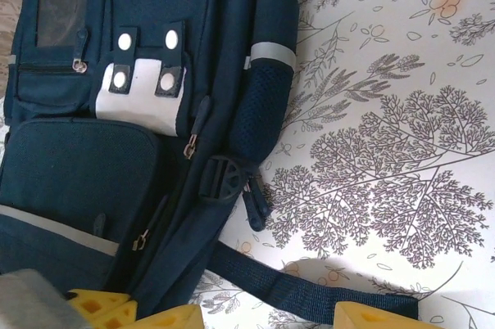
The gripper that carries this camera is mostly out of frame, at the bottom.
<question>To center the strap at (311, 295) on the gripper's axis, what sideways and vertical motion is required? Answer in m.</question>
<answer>right by 0.030, down by 0.076</answer>
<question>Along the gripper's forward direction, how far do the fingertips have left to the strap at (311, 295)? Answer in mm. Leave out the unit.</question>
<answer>92</answer>
